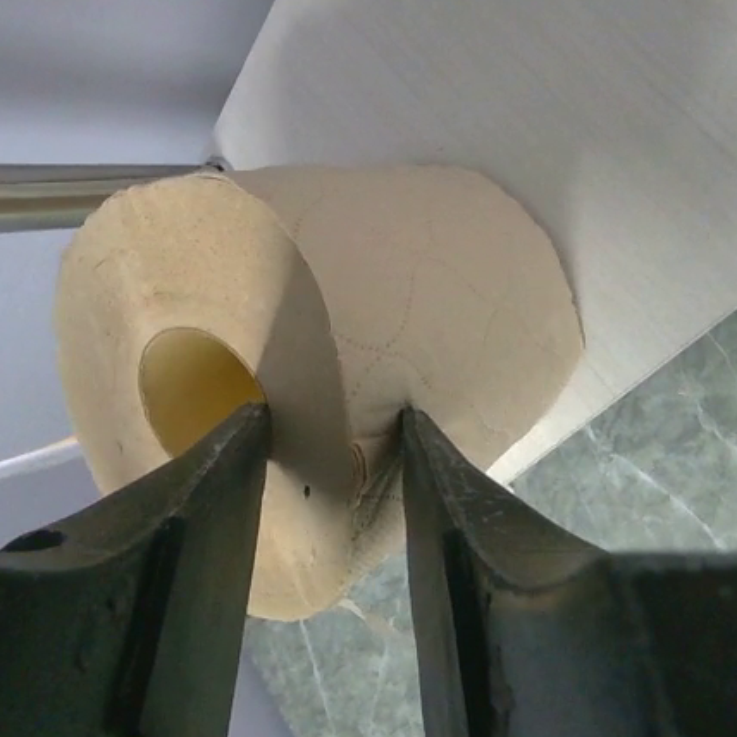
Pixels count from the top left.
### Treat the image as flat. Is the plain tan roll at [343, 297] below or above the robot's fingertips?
above

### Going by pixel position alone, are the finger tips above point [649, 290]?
no

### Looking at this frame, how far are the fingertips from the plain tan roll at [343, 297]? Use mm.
about 31 mm

